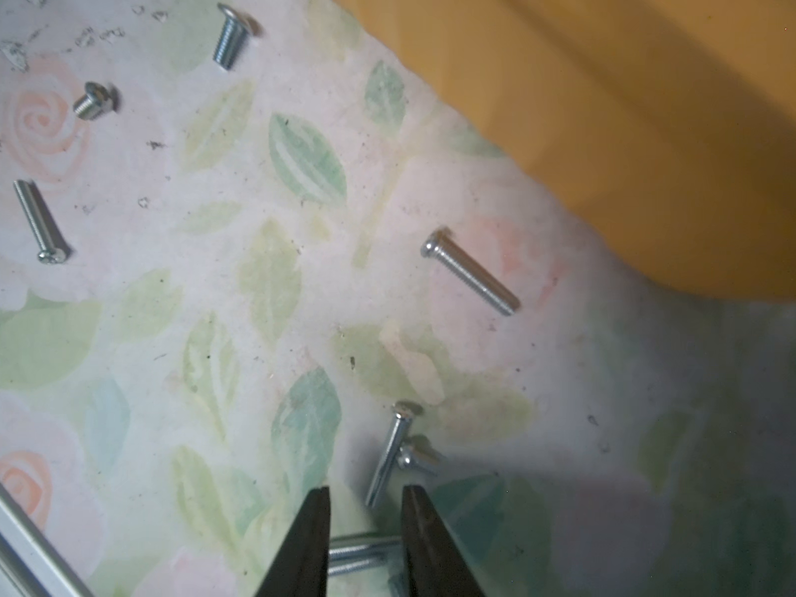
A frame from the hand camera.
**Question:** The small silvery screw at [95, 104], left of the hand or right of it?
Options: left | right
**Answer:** left

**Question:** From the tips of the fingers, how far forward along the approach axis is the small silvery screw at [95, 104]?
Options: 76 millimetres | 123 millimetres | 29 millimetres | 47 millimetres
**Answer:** 76 millimetres

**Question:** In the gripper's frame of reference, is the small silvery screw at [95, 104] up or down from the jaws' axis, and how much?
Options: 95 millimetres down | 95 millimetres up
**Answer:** 95 millimetres up

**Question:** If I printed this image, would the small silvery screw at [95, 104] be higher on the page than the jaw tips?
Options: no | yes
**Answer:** yes

